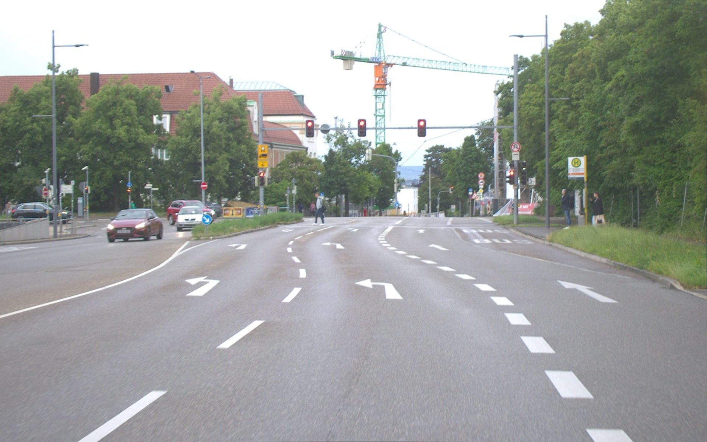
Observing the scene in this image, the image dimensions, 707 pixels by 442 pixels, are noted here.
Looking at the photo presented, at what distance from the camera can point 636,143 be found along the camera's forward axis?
182ft

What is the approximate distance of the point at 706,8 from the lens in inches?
1838

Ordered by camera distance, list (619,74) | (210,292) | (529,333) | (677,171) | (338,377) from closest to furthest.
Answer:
(338,377), (529,333), (210,292), (677,171), (619,74)

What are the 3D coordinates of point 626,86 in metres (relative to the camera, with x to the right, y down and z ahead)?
(11.94, -5.61, 54.60)

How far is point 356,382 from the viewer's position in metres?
11.0

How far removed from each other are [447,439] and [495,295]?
1282 centimetres

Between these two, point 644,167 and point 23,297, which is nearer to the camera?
point 23,297

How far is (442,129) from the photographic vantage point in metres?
74.6

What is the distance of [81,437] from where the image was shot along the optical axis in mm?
8280

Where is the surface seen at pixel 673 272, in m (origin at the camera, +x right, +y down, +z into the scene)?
(6.25, 1.08, 24.47)

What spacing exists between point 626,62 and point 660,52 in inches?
512

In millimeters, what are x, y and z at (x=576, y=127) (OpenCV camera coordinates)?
(11454, -4480, 64191)

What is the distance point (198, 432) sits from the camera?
864 cm

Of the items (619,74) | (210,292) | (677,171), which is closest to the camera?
(210,292)

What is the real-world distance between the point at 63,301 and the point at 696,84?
3783cm

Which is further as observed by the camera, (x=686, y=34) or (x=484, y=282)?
(x=686, y=34)

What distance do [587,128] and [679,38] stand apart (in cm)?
2221

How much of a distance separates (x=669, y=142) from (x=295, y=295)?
34086 mm

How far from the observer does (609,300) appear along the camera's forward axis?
20.6m

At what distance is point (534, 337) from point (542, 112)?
61.3 m

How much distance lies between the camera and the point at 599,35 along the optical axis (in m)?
76.4

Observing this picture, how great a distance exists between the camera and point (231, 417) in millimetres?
9103

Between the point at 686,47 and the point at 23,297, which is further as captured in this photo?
the point at 686,47
